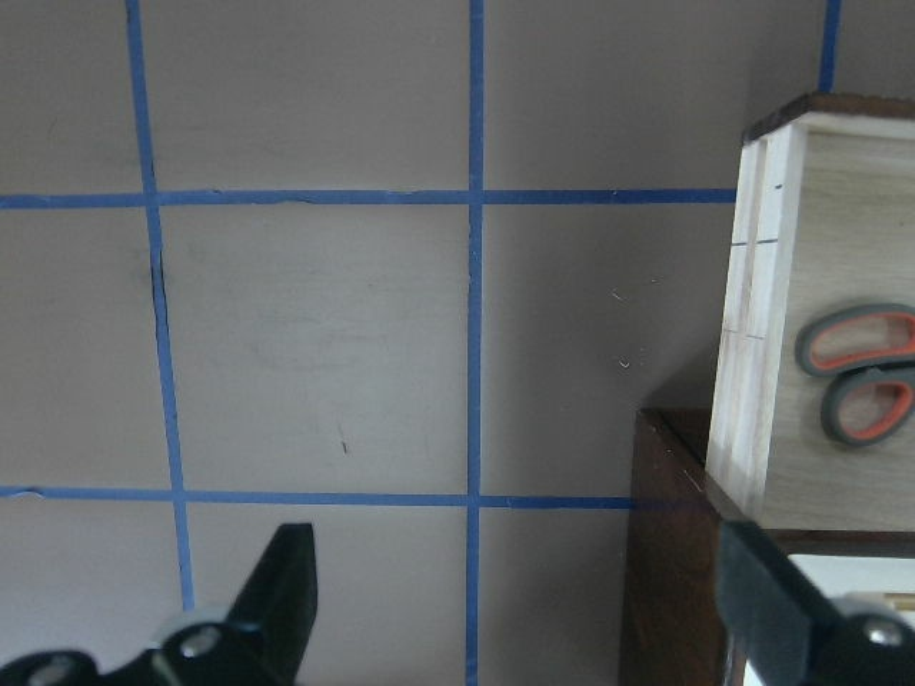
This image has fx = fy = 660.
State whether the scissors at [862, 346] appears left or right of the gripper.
Right, as far as I can tell.
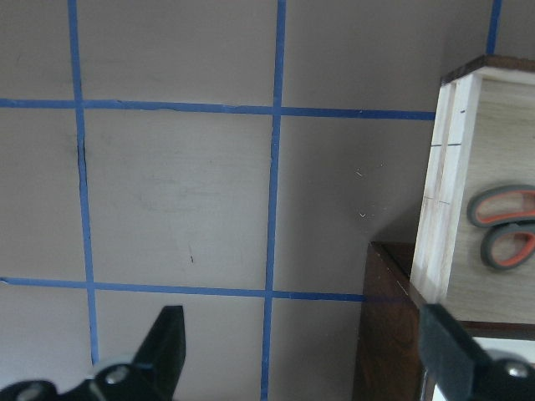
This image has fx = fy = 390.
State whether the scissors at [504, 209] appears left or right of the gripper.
Right, as far as I can tell.
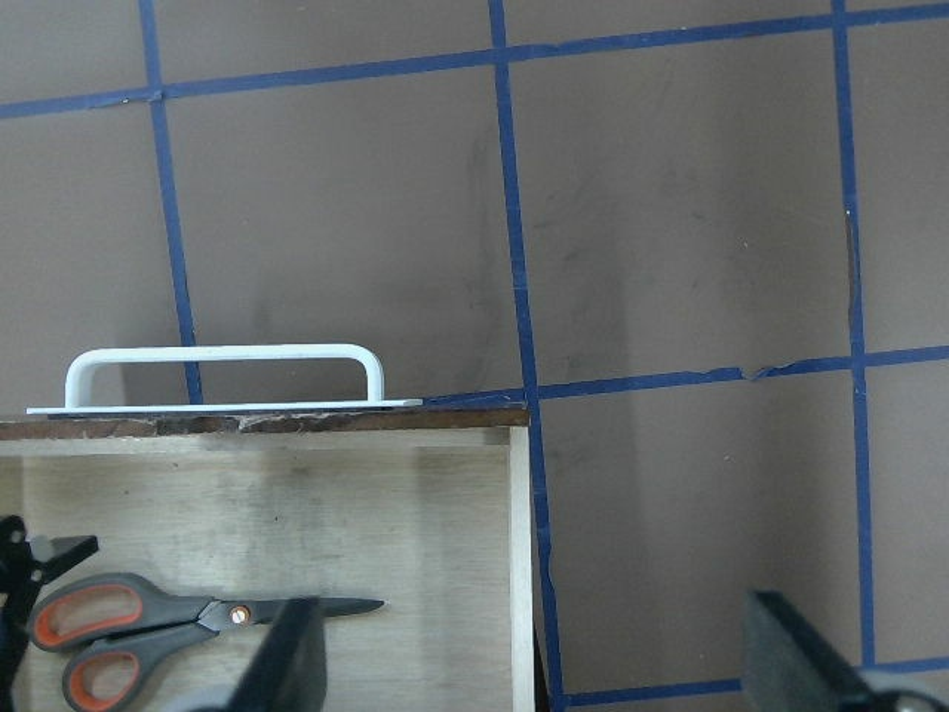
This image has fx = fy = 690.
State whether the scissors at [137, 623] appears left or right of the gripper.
Left, as far as I can tell.
